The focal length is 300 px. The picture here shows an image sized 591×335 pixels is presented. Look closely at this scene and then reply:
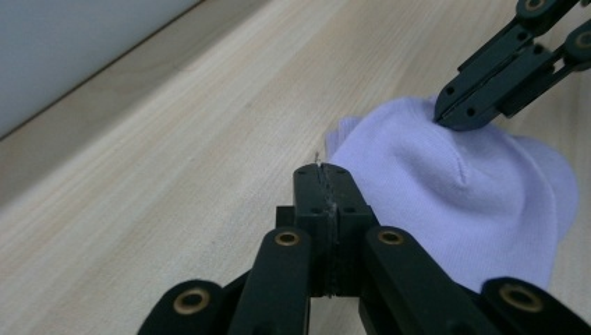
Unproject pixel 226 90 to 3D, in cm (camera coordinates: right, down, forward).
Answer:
(-3.5, -3.9, 15.2)

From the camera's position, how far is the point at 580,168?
0.467ft

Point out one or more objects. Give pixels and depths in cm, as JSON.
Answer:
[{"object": "lilac cloth", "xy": [452, 189], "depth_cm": 10.7}]

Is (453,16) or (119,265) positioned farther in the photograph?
(453,16)

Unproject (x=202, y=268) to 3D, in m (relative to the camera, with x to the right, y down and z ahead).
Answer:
(-0.035, 0.038, 0.113)

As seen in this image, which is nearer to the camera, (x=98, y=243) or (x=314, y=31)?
(x=98, y=243)

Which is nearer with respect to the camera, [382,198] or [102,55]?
[382,198]

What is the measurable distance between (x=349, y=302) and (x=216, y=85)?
11.6 cm

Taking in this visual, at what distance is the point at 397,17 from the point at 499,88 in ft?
0.334

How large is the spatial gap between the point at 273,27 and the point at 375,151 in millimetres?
106

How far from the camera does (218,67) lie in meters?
0.159

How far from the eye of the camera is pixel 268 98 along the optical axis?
151 mm

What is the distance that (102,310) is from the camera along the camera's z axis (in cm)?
10.5

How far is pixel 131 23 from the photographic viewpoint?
14.6 centimetres

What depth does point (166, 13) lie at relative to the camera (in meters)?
0.160

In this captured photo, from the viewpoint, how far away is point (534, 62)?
10.1cm

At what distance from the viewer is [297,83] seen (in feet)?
0.514

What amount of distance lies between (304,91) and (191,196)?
0.075 m
